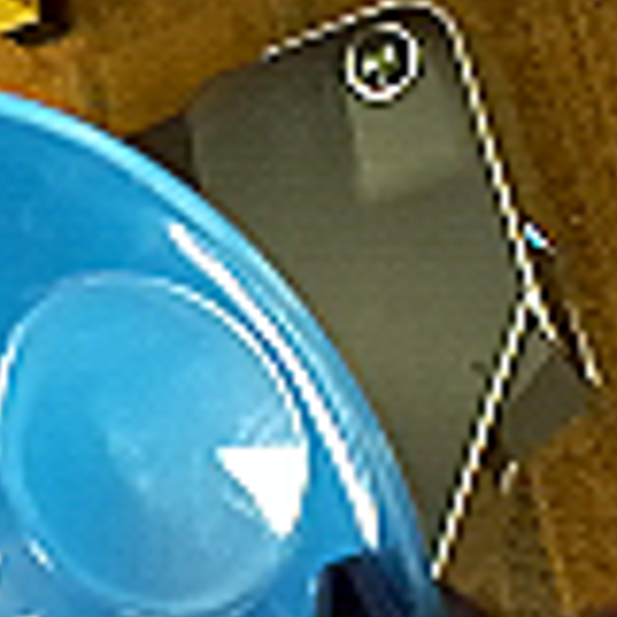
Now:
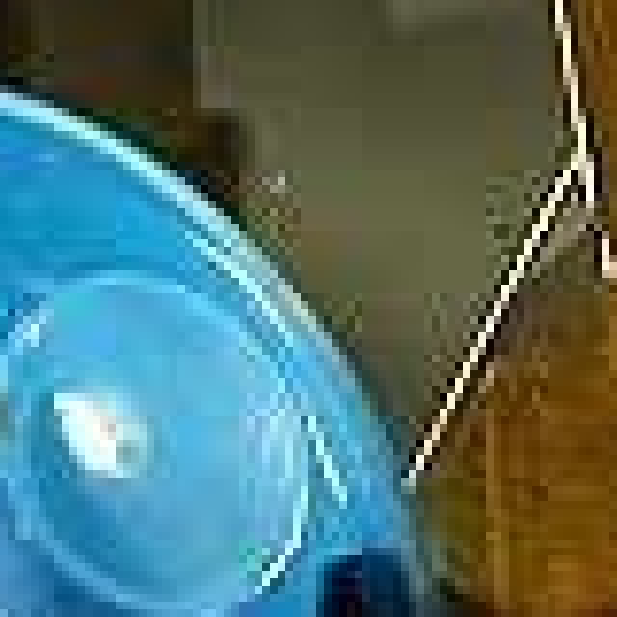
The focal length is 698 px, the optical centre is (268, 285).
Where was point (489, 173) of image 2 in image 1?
[457, 320]
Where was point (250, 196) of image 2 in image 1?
hidden
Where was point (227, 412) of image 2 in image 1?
moved
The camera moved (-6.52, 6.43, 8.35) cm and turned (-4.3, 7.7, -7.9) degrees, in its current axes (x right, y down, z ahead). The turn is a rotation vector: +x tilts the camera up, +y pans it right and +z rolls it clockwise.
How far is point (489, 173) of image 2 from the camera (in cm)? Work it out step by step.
In image 1: (457, 320)
Lens distortion: small
With the camera's turn undone = (457, 320) rotated by (4.3, -7.7, 7.9) degrees = (356, 286)
Parallax in x = 356 - 489 = -133 px
Pixels from centre = 356 - 268 = 88 px
Depth = (focal length * move right - pixels from centre * move ahead) / parallax = (698 * (-6.52) - 88 * 8.35) / (-133) = (-4550.96 - 734.8) / (-133) = -5285.76 / (-133) = 39.7 cm
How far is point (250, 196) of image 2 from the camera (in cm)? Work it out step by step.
In image 1: hidden, so can't triangulate
Depth ~ 44.2 cm
